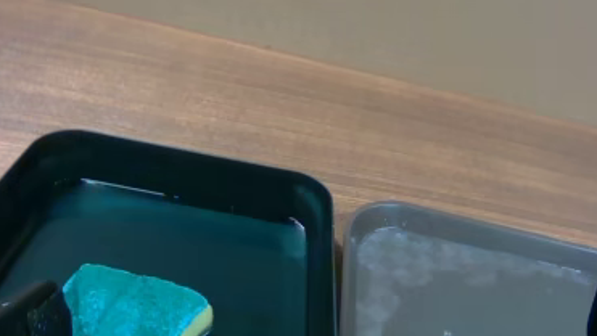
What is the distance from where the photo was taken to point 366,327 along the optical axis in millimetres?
309

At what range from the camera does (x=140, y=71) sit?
501mm

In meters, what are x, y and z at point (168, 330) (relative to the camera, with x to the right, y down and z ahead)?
(-0.058, 0.073, 0.247)

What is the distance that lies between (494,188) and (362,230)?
0.162 meters

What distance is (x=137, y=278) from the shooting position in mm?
263

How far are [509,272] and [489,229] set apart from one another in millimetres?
34

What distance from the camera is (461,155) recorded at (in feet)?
1.649

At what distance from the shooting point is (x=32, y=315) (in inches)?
3.47

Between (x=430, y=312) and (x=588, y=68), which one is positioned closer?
(x=430, y=312)

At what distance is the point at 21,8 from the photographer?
0.554 m

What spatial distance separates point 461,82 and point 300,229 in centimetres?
35.1

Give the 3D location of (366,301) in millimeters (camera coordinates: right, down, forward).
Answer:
(42, 81, 325)

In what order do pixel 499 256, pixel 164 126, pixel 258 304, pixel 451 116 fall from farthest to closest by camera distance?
pixel 451 116
pixel 164 126
pixel 499 256
pixel 258 304

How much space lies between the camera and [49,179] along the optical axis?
0.335 m

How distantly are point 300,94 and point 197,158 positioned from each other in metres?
0.215

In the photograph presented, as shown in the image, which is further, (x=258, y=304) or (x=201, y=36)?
(x=201, y=36)

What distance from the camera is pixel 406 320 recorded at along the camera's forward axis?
1.044ft

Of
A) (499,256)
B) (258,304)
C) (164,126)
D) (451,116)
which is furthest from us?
(451,116)

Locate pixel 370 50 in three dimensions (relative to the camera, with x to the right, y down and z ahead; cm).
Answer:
(8.5, -13.7, 59.7)

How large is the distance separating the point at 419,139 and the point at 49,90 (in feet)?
1.094

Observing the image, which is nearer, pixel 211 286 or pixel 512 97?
pixel 211 286

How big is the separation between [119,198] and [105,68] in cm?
19.0

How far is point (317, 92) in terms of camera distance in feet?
1.780
